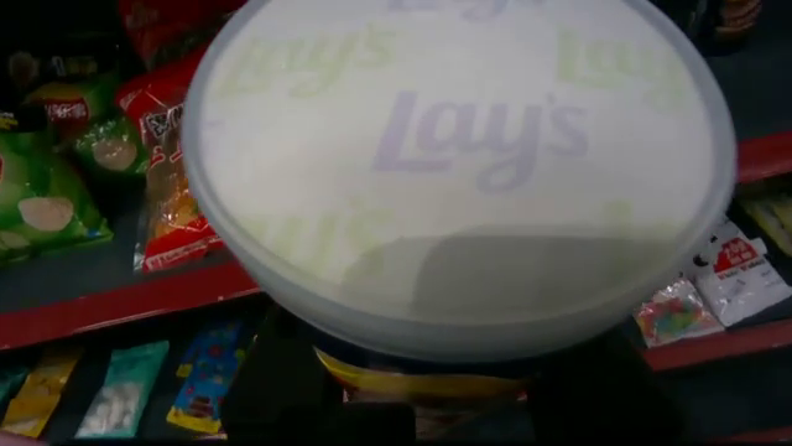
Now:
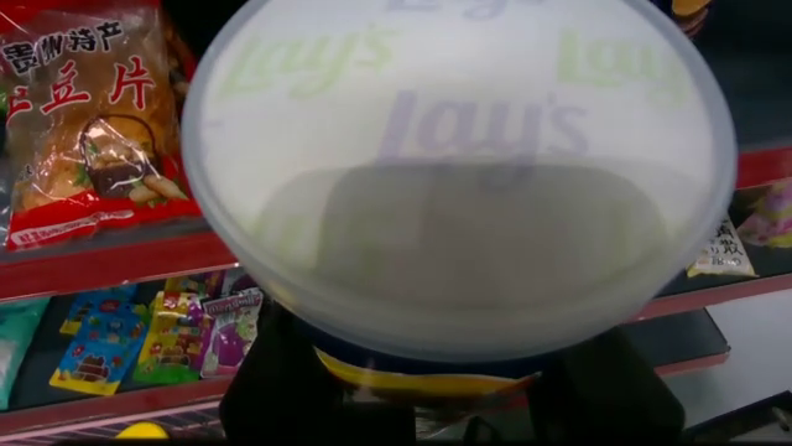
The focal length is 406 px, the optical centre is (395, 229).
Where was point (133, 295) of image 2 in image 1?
[234, 341]
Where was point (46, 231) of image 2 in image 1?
[170, 255]
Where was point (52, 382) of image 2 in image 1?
[169, 418]
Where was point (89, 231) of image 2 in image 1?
[201, 253]
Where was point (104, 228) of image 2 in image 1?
[211, 250]
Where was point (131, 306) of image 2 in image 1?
[233, 351]
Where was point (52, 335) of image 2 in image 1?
[171, 378]
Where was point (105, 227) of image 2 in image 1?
[212, 248]
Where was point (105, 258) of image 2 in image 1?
[212, 275]
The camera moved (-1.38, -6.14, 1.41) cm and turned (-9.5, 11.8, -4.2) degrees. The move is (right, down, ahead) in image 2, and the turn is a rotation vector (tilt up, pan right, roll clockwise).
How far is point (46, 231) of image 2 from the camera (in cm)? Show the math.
Match in image 1: (170, 255)
Lens distortion: small
Without the rotation = (170, 255) rotated by (9.5, -11.8, 4.2) degrees = (43, 163)
Disparity in y = 163 − 231 = -68 px
Pixels from centre = 163 − 229 = -66 px
Depth = (focal length × move down − pixels from centre × move ahead) ÷ disparity = (406 × (-6.14) − (-66) × 1.41) ÷ (-68) = (-2492.84 − (-93.06)) ÷ (-68) = -2399.78 ÷ (-68) = 35.3 cm
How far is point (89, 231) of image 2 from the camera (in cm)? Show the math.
Match in image 1: (201, 253)
Lens distortion: small
Without the rotation = (201, 253) rotated by (9.5, -11.8, 4.2) degrees = (84, 164)
Disparity in y = 164 − 231 = -67 px
Pixels from centre = 164 − 229 = -65 px
Depth = (focal length × move down − pixels from centre × move ahead) ÷ disparity = (406 × (-6.14) − (-65) × 1.41) ÷ (-67) = (-2492.84 − (-91.65)) ÷ (-67) = -2401.19 ÷ (-67) = 35.8 cm
